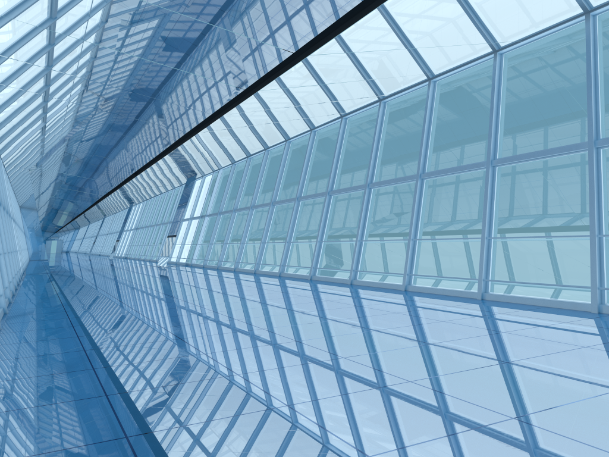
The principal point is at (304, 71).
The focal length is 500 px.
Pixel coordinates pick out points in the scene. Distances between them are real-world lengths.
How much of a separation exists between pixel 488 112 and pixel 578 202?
13.3 metres

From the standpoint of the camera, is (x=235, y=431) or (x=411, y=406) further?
(x=411, y=406)

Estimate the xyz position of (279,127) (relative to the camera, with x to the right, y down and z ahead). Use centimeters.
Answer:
(-72, 159, 1439)

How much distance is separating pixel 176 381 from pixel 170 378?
0.12 m

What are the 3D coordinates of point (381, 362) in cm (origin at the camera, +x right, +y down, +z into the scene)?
(67, 252, 436)

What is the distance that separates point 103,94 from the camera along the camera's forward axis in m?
10.3

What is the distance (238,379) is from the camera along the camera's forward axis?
3.98 metres

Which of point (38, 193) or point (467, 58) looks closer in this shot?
point (467, 58)

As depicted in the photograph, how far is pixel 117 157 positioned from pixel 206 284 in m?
5.79

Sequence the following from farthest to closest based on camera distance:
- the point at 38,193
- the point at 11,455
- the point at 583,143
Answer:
the point at 38,193
the point at 583,143
the point at 11,455

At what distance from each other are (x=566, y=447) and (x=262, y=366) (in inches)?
102

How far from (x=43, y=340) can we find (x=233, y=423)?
4.13 metres

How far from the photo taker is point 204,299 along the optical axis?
9.64 m

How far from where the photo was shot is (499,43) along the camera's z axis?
9394 millimetres

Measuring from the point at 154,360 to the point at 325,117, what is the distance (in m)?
10.1

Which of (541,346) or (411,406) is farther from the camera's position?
(541,346)

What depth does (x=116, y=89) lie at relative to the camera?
9903 millimetres

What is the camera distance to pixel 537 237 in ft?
25.2

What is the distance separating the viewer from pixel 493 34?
8.49 metres

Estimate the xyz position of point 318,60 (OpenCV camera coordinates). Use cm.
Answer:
(21, -16, 775)

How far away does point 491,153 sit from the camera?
923 cm

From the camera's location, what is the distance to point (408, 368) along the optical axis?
4.11 metres

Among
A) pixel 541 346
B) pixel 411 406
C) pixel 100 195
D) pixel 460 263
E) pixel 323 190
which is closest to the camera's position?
pixel 411 406
